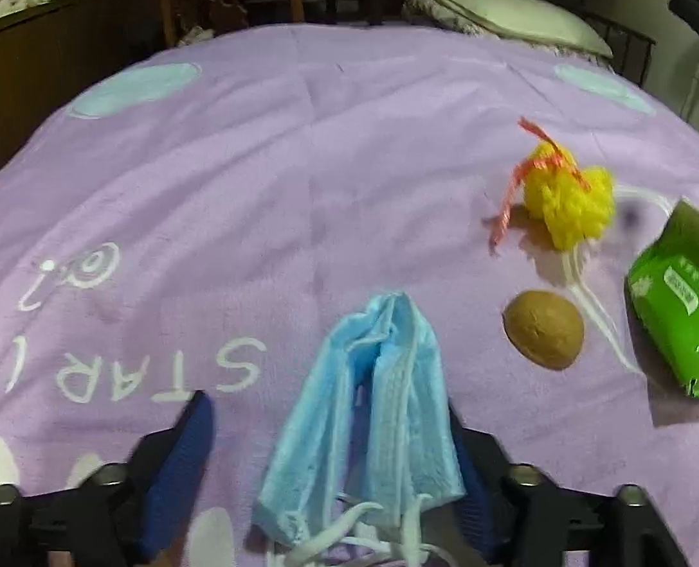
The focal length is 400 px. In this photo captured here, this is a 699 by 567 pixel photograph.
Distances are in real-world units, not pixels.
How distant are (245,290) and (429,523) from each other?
0.350 ft

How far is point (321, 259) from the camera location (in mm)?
163

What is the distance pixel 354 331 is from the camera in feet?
0.395

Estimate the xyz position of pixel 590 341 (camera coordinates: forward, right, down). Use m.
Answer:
(0.138, 0.098, 0.023)

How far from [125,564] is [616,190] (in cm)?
29.6

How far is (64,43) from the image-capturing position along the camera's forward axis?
19.48 inches

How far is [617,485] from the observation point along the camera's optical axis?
0.099 m

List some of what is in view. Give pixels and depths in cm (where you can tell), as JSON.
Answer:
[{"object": "folded blue face mask", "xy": [409, 438], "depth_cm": 9.6}, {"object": "yellow fluffy ball", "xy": [570, 200], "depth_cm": 14.7}, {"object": "purple bedspread", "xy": [222, 168], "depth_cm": 20.6}, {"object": "green tissue pack", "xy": [695, 296]}, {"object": "pillow", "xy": [505, 14], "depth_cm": 97.1}]

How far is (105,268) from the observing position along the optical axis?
0.152m

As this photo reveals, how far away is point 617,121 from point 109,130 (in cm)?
48.7

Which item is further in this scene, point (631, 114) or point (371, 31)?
point (371, 31)

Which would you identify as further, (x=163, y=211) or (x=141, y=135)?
(x=141, y=135)

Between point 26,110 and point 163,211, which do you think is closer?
point 163,211

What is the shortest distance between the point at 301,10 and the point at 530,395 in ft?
3.470

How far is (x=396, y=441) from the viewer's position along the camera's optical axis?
94 millimetres

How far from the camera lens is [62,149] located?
0.826ft

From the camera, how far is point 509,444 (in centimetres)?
11.2

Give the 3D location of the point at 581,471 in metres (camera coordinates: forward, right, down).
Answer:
(0.103, 0.078, 0.061)
